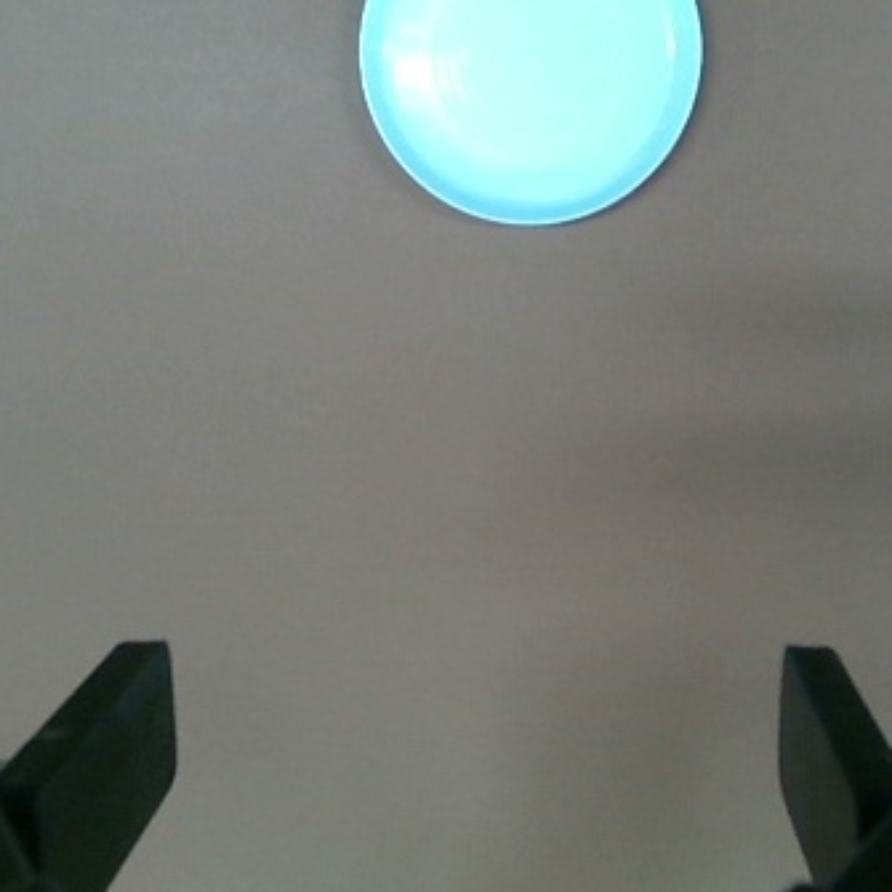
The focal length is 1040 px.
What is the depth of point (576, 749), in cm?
63.6
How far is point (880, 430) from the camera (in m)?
0.604
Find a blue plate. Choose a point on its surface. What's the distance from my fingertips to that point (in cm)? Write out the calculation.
Where the fingertips would meet: pixel (476, 705), depth ≈ 16.4 cm
Blue plate: pixel (528, 22), depth ≈ 56.7 cm
Forward = object depth - fingertip depth = 56.7 - 16.4 = 40.3 cm
Right of the fingertips ≈ 0.3 cm
Down from the fingertips ≈ -22.3 cm
Straight-line distance = sqrt(forward^2 + right^2 + down^2) = sqrt(40.3^2 + 0.3^2 + (-22.3)^2) = 46.1 cm
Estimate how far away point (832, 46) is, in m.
0.573
